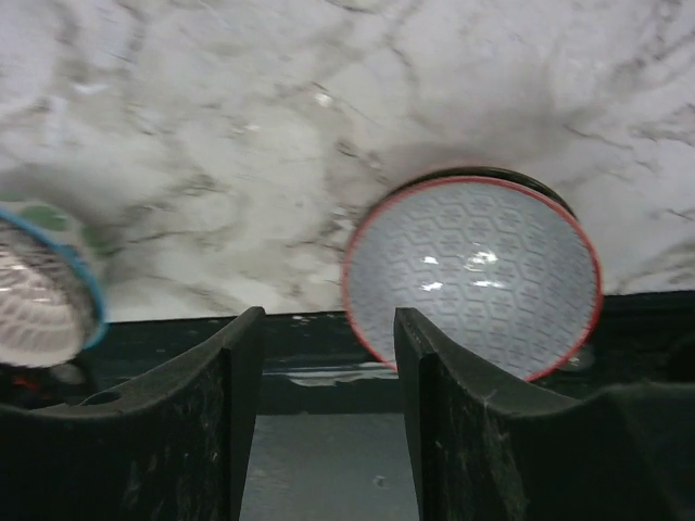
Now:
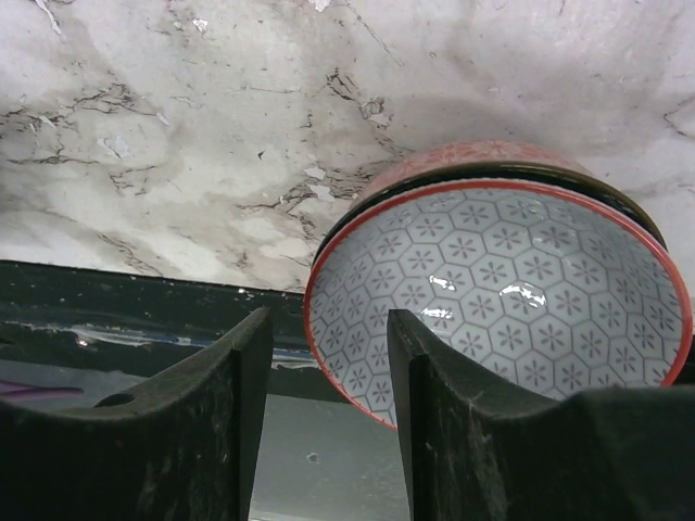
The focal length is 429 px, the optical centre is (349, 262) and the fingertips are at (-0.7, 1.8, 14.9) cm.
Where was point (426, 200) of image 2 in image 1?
[411, 207]
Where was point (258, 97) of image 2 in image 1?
[293, 166]
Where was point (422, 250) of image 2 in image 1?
[422, 249]
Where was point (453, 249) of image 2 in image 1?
[444, 244]
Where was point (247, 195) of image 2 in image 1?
[292, 236]
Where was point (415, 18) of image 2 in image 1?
[385, 99]
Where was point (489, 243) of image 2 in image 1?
[467, 235]
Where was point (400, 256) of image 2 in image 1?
[407, 256]
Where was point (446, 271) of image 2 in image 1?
[444, 263]
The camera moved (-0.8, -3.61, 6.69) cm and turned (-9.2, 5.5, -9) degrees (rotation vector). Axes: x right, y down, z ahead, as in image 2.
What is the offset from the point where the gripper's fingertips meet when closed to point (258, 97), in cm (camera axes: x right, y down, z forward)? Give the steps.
In image 1: (293, 166)
Lens distortion: small
Without the rotation = (293, 166) rotated by (9.2, -5.5, 9) degrees = (269, 77)
Disparity in y = 77 - 97 = -20 px
Pixels from centre = 77 - 262 = -185 px
Depth = (focal length * move down - pixels from centre * move ahead) / disparity = (429 * (-3.61) - (-185) * 6.69) / (-20) = (-1548.69 - (-1237.65)) / (-20) = -311.04 / (-20) = 15.6 cm
Right of the camera = (x - centre x) * depth / focal length = (258 - 349) * 15.6 / 429 = -3.3 cm
Down from the camera = (y - centre y) * depth / focal length = (97 - 262) * 15.6 / 429 = -6.0 cm
Offset = (right, down, depth) - fingertips = (-3.3, -6.0, 15.6) - (-0.7, 1.8, 14.9) = (-2.6, -7.8, 0.7) cm
If I closed now, would that point be between the fingertips? no
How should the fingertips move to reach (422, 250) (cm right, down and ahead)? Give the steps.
In image 1: (422, 249)
Lens distortion: small
Without the rotation = (422, 249) rotated by (9.2, -5.5, 9) degrees = (388, 188)
Disparity in y = 188 - 250 = -62 px
Pixels from centre = 188 - 262 = -74 px
Depth = (focal length * move down - pixels from centre * move ahead) / disparity = (429 * (-3.61) - (-74) * 6.69) / (-62) = (-1548.69 - (-495.06)) / (-62) = -1053.63 / (-62) = 17.0 cm
Right of the camera = (x - centre x) * depth / focal length = (422 - 349) * 17.0 / 429 = 2.9 cm
Down from the camera = (y - centre y) * depth / focal length = (250 - 262) * 17.0 / 429 = -0.5 cm
Offset = (right, down, depth) - fingertips = (2.9, -0.5, 17.0) - (-0.7, 1.8, 14.9) = (3.6, -2.3, 2.1) cm
If I closed now, would that point be between the fingertips? no
